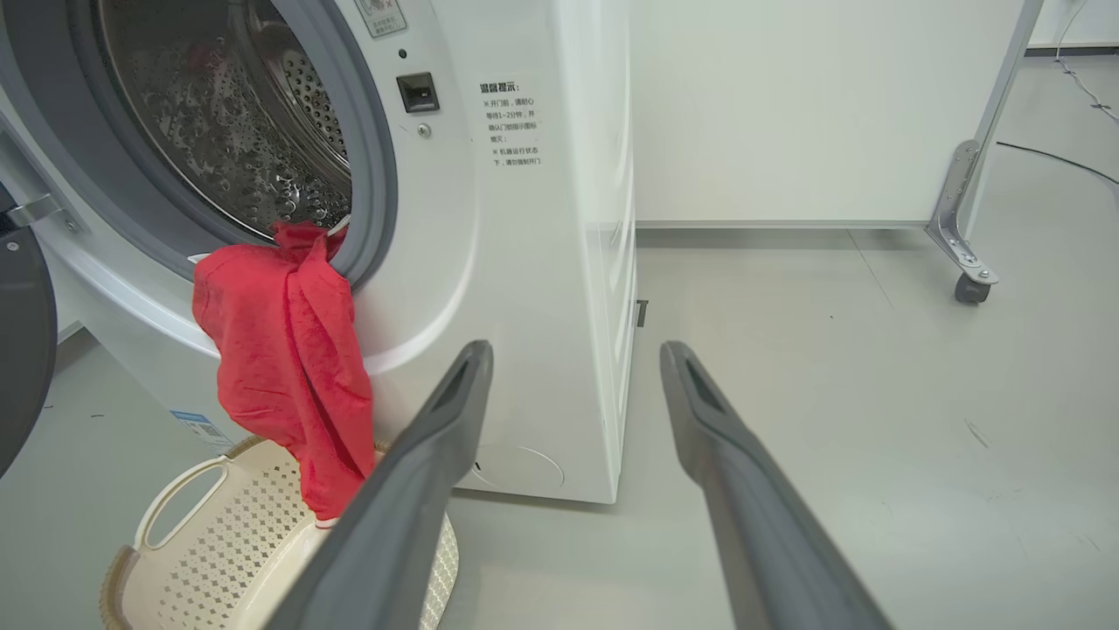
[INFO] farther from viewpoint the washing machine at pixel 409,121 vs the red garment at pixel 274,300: The red garment
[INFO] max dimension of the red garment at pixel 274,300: 225 millimetres
